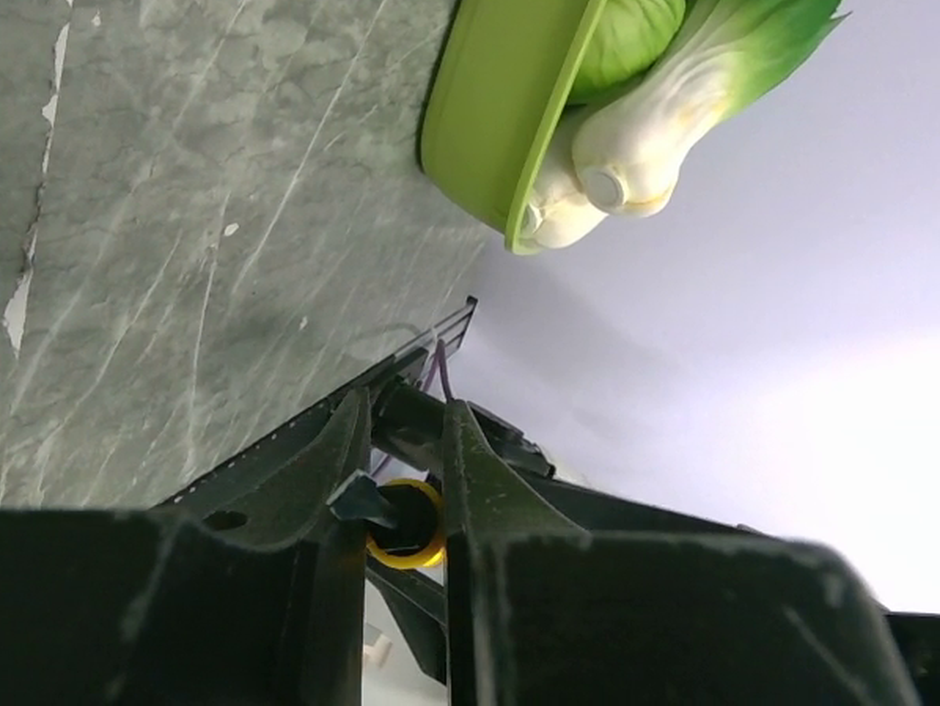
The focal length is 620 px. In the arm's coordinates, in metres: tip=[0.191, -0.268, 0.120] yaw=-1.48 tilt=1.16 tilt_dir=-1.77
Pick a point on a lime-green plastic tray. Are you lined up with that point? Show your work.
Lime-green plastic tray: pixel (530, 7)
Where the gripper would land if lowered vertically: (62, 244)
Gap right in the picture ≈ 0.232 m
Gap up in the picture ≈ -0.070 m, after correcting for the viewing angle (in raw pixels, the point is above the landing spot)
Picture right, in the arm's axes = (cos(yaw), sin(yaw)) = (cos(-1.48), sin(-1.48)) = (0.091, -0.996)
Picture up, in the arm's axes = (-sin(yaw), cos(yaw)) = (0.996, 0.091)
Move = gap right × picture right + gap up × picture up = 0.232 × (0.091, -0.996) + (-0.070) × (0.996, 0.091) = (-0.049, -0.237) m
Goal = tip + move = (0.191, -0.268) + (-0.049, -0.237) = (0.142, -0.505) m
Distance to move = √((-0.049)² + (-0.237)²) = 0.242 m
Lined up (within 0.02 m)? 0.242 ≥ 0.02, so no
